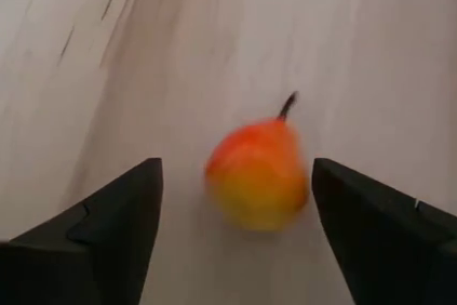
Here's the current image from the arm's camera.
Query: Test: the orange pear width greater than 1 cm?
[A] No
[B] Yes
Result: [B] Yes
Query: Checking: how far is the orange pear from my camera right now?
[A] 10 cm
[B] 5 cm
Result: [A] 10 cm
